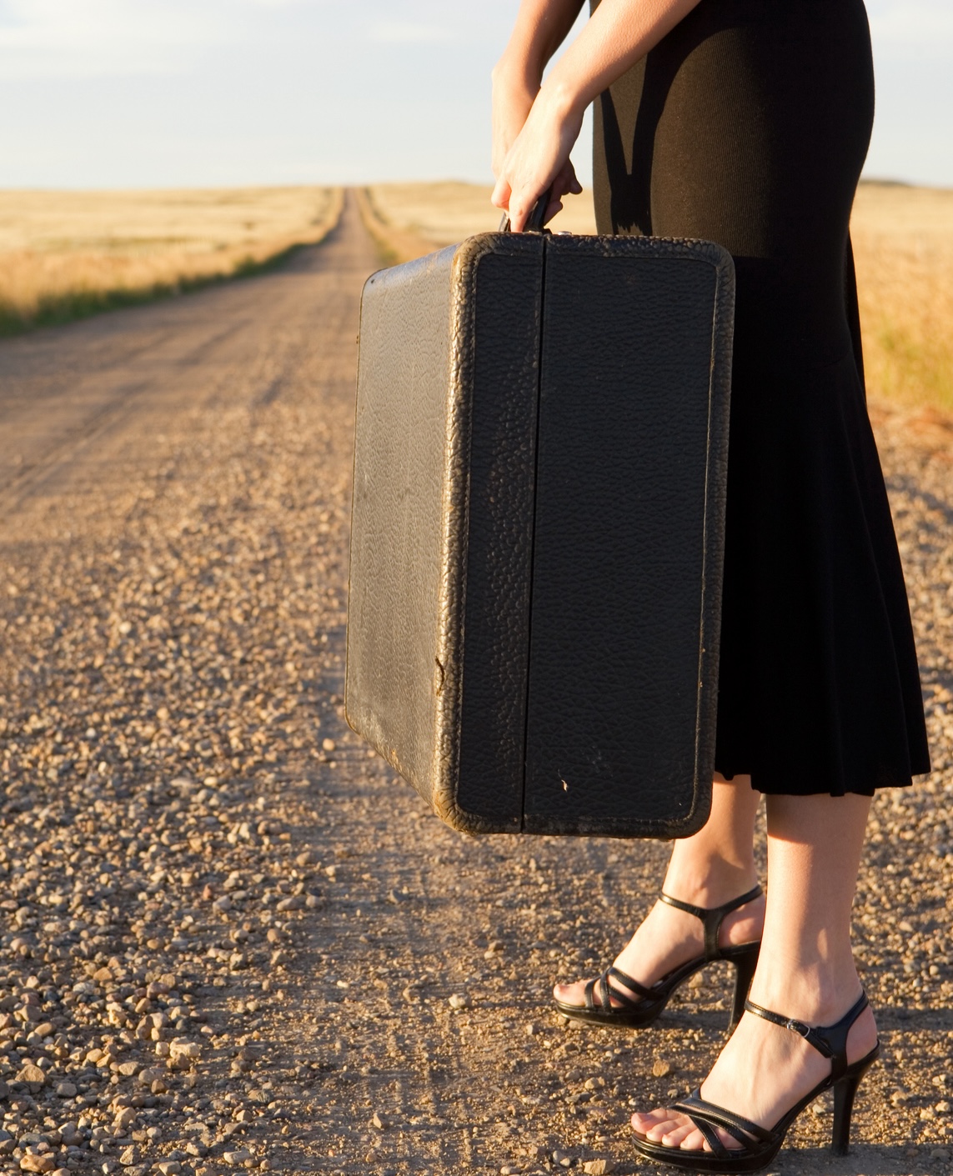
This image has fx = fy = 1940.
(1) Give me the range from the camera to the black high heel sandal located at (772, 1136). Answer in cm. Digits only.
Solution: 153
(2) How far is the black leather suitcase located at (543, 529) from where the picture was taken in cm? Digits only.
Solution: 137
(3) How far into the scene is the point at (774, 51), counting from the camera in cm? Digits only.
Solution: 145
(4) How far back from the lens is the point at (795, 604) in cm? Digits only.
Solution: 148
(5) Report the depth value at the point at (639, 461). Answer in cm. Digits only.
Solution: 137
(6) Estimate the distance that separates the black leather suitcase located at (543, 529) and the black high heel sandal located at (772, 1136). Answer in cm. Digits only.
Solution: 53
